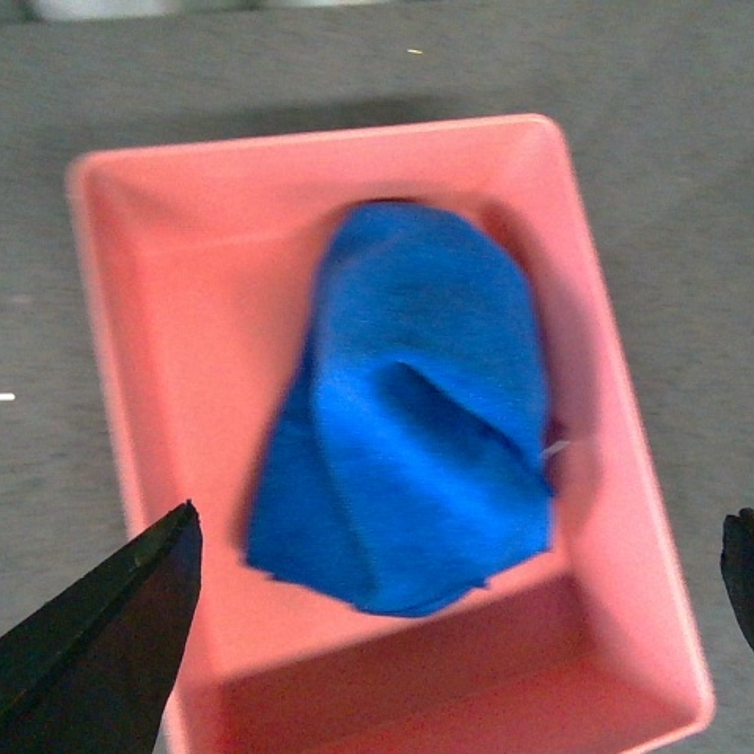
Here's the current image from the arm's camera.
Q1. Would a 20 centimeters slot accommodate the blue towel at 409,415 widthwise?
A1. yep

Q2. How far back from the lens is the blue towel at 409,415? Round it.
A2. about 29 centimeters

